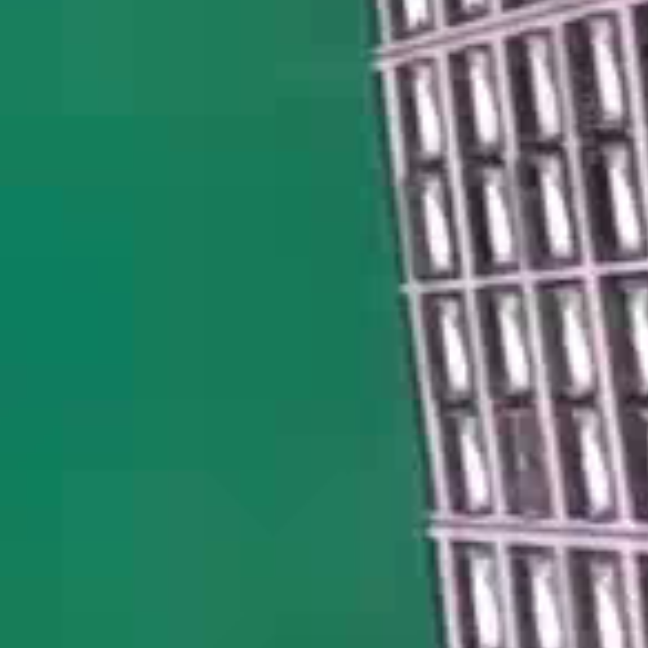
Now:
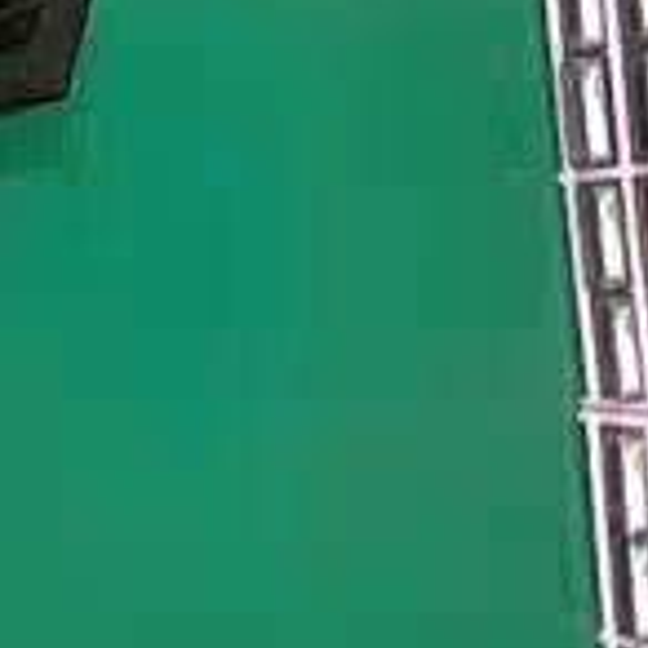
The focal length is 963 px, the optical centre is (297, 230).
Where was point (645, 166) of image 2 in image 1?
[486, 278]
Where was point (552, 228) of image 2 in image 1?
[398, 340]
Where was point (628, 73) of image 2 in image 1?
[467, 186]
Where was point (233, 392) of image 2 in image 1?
[58, 527]
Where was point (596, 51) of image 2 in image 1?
[436, 164]
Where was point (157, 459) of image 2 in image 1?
out of view
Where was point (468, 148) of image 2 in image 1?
[312, 261]
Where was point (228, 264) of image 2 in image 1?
[55, 386]
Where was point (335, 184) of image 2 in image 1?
[173, 299]
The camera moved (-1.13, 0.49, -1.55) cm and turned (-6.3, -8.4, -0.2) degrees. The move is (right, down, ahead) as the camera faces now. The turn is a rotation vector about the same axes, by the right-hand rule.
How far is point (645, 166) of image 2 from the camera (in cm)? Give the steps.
In image 1: (486, 278)
Lens distortion: small
Without the rotation = (486, 278) rotated by (6.3, 8.4, 0.2) degrees = (638, 173)
Shift in x = 638 − 645 = -7 px, too small to triangulate
Depth ≈ 62.4 cm
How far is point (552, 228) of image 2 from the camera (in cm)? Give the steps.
In image 1: (398, 340)
Lens distortion: small
Without the rotation = (398, 340) rotated by (6.3, 8.4, 0.2) degrees = (543, 236)
Shift in x = 543 − 552 = -9 px, too small to triangulate
Depth ≈ 66.0 cm
